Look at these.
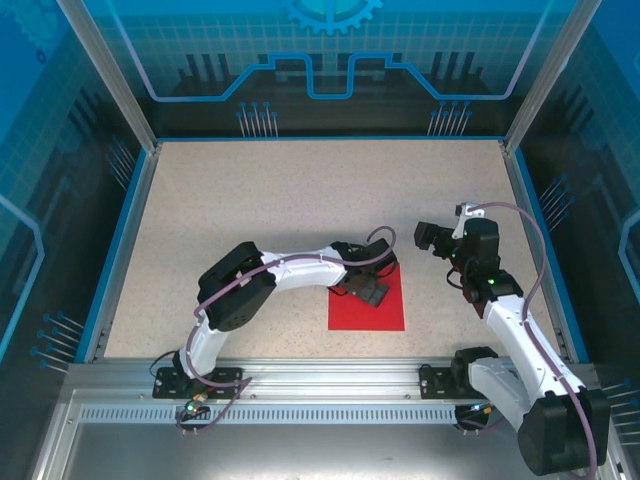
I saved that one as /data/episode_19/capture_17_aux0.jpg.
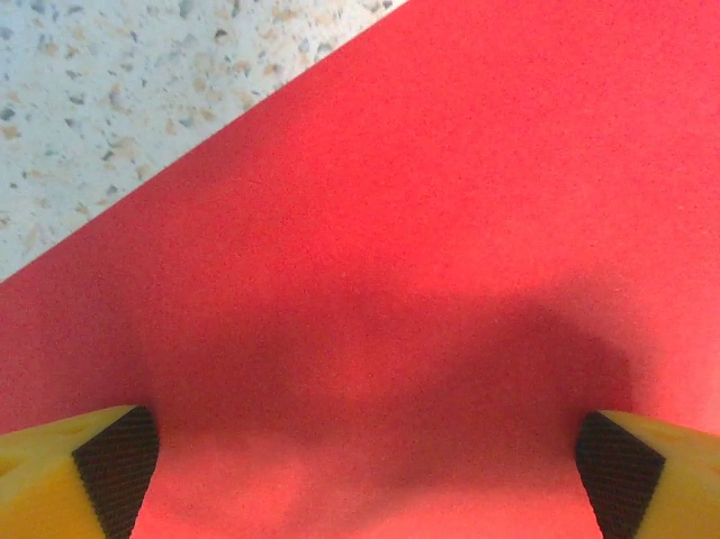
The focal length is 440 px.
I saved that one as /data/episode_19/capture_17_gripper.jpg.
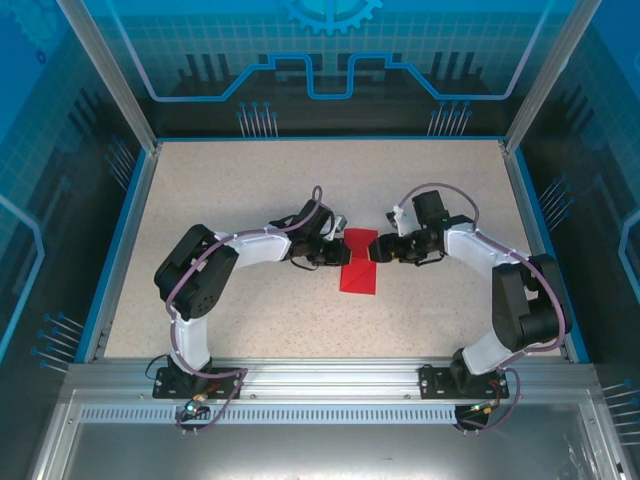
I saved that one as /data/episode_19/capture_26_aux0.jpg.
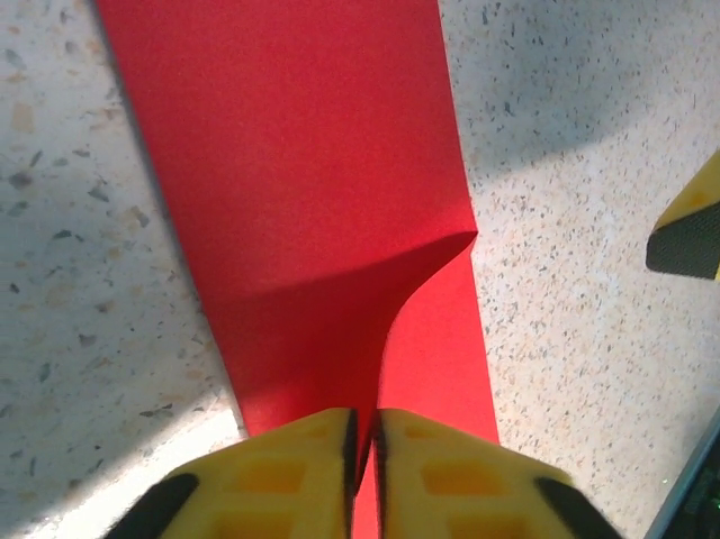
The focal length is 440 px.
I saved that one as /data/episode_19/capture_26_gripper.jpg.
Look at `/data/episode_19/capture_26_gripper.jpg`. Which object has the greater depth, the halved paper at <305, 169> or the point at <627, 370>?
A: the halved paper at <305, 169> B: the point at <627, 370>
B
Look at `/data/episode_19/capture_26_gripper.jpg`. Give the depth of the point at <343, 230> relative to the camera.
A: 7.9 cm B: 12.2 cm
B
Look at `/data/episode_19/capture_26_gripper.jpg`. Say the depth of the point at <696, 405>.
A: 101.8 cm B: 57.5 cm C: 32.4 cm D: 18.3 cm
C
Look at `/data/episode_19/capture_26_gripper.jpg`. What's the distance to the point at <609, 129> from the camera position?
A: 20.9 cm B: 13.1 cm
A
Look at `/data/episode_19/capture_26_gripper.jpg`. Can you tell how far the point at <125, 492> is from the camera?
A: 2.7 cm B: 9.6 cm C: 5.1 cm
B
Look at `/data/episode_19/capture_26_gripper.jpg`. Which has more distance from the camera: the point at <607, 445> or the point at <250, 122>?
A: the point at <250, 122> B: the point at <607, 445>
B
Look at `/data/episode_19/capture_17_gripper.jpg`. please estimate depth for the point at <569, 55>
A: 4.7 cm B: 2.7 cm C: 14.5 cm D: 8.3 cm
D
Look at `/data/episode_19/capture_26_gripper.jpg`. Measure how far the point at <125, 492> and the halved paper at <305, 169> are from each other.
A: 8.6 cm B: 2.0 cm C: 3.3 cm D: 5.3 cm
A
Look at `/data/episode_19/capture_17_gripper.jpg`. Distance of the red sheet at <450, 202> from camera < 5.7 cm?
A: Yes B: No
B
